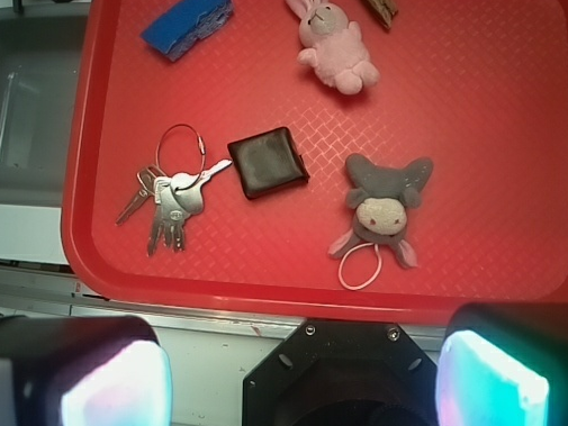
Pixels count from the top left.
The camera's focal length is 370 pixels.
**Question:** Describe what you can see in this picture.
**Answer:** A red tray holds a bunch of keys, a small dark square object, a blue piece that looks like sponge, a brown scrap and two small plush toys, with parts of a gripper at the bottom edge.

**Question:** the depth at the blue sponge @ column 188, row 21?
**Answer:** 12 in.

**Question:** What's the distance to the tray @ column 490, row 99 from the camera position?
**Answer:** 11 in.

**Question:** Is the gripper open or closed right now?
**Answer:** Open

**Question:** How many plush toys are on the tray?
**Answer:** Two

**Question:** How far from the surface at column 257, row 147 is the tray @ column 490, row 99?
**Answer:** 8 in.

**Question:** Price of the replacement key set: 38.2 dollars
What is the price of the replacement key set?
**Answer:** 38.2 dollars

